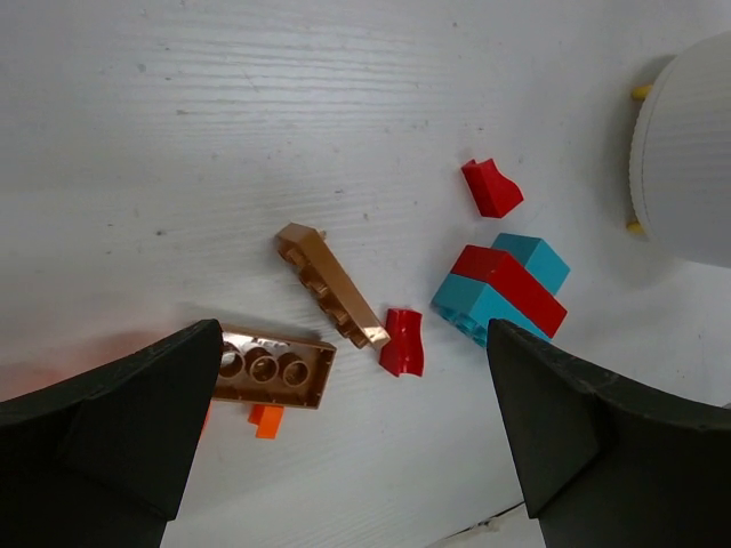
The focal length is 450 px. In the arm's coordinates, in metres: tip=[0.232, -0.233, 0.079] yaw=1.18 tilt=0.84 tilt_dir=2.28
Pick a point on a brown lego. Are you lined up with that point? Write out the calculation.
Brown lego: pixel (303, 248)
Going straight down, the gripper lands at: (290, 294)
Offset right in the image ≈ -0.003 m
Offset up in the image ≈ 0.024 m
Image right, in the arm's axes = (cos(yaw), sin(yaw)) = (cos(1.18), sin(1.18)) = (0.381, 0.925)
Image up, in the arm's axes = (-sin(yaw), cos(yaw)) = (-0.925, 0.381)
Move = offset right * image right + offset up * image up = -0.003 * (0.381, 0.925) + 0.024 * (-0.925, 0.381) = (-0.023, 0.006) m
New position = tip + move = (0.232, -0.233) + (-0.023, 0.006) = (0.209, -0.227) m
Distance to move = sqrt((-0.023)^2 + 0.006^2) = 0.024 m
Lined up (within 0.02 m)? 0.024 >= 0.02, so no
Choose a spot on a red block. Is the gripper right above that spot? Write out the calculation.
Red block: pixel (493, 267)
Going straight down, the gripper lands at: (290, 294)
Offset right in the image ≈ 0.098 m
Offset up in the image ≈ 0.009 m
Image right, in the arm's axes = (cos(yaw), sin(yaw)) = (cos(1.18), sin(1.18)) = (0.381, 0.925)
Image up, in the arm's axes = (-sin(yaw), cos(yaw)) = (-0.925, 0.381)
Move = offset right * image right + offset up * image up = 0.098 * (0.381, 0.925) + 0.009 * (-0.925, 0.381) = (0.029, 0.094) m
New position = tip + move = (0.232, -0.233) + (0.029, 0.094) = (0.261, -0.139) m
Distance to move = sqrt(0.029^2 + 0.094^2) = 0.098 m
Lined up (within 0.02 m)? 0.098 >= 0.02, so no
